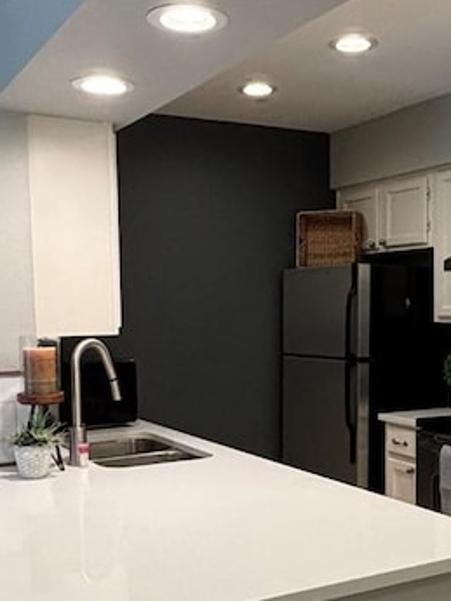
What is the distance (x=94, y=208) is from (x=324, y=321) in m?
1.65

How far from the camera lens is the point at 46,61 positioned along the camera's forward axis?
88.9 inches

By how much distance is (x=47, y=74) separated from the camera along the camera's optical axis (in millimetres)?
2370

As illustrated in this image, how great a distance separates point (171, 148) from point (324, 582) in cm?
322

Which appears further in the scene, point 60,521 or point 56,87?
point 56,87

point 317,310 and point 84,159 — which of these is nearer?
point 84,159

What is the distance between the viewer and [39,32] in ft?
7.10

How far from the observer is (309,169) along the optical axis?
4716 mm

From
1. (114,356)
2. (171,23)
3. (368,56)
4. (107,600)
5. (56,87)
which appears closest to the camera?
(107,600)

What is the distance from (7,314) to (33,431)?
0.44 meters

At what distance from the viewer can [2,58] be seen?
254cm

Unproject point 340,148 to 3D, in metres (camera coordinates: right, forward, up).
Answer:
(0.64, 4.67, 0.83)

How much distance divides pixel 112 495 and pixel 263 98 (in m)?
2.33

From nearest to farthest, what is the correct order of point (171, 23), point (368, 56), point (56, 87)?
point (171, 23)
point (56, 87)
point (368, 56)

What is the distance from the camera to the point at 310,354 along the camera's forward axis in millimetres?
4297

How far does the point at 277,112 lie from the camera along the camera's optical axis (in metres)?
4.26

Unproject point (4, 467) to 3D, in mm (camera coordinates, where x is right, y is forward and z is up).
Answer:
(-698, 2655, -534)

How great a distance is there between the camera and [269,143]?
4602mm

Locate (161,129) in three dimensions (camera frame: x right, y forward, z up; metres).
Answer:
(-0.32, 4.34, 0.85)

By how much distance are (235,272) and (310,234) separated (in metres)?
0.46

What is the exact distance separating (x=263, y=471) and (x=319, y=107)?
2267mm

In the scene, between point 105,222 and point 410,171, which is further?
point 410,171

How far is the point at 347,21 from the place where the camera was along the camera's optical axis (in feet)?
9.51
